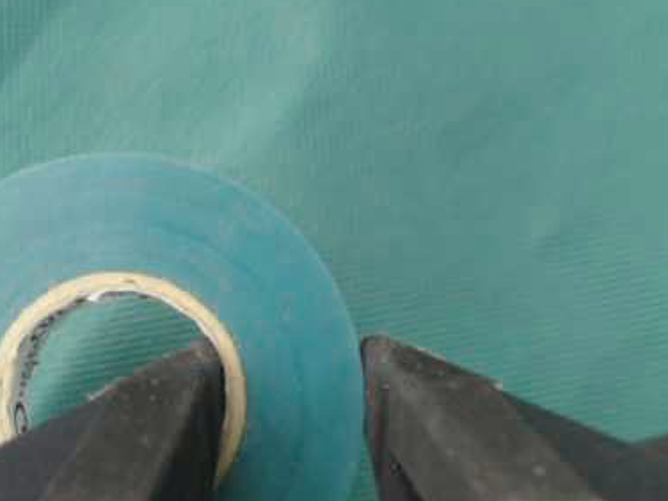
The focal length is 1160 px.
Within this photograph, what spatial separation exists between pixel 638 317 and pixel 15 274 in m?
0.126

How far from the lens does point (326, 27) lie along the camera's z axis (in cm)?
23.0

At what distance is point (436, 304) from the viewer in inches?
8.74

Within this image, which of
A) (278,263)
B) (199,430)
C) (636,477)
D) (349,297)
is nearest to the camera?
(636,477)

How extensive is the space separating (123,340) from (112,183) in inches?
1.83

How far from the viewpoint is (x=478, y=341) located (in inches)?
8.72

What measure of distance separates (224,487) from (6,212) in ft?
0.156

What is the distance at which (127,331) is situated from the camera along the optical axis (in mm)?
195

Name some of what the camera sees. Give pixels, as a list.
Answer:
- translucent teal tape roll (114, 375)

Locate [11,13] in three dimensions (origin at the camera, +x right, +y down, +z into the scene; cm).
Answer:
(-6.1, -4.5, 21.8)

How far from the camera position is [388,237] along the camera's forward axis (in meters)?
0.224

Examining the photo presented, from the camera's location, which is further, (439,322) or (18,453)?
(439,322)

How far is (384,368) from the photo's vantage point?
137 millimetres

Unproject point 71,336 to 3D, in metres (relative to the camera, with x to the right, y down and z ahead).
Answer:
(-0.044, 0.015, 0.193)

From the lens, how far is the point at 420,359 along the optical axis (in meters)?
0.142

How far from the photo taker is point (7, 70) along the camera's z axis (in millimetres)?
216

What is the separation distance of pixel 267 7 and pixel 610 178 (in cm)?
7.5

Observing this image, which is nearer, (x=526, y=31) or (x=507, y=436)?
(x=507, y=436)
